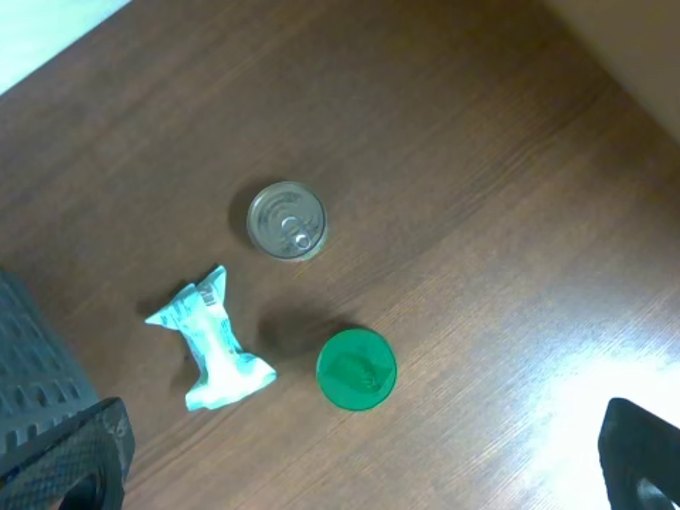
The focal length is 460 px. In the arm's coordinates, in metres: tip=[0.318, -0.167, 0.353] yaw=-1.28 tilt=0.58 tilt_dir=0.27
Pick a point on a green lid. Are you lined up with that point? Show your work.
Green lid: at (354, 366)
Spot straight below the gripper: (364, 350)
Offset right in the picture ~ -0.008 m
Offset up in the picture ~ -0.012 m
Picture right, in the arm's axes = (cos(yaw), sin(yaw)) = (cos(-1.28), sin(-1.28)) = (0.287, -0.958)
Picture up, in the arm's axes = (-sin(yaw), cos(yaw)) = (0.958, 0.287)
Move = offset right * picture right + offset up * picture up = -0.008 * (0.287, -0.958) + (-0.012) * (0.958, 0.287) = (-0.014, 0.004) m
New position = tip + move = (0.318, -0.167) + (-0.014, 0.004) = (0.304, -0.163) m
Distance to move = sqrt((-0.014)**2 + 0.004**2) = 0.015 m
Lined up (within 0.02 m)? 0.015 < 0.02, so yes
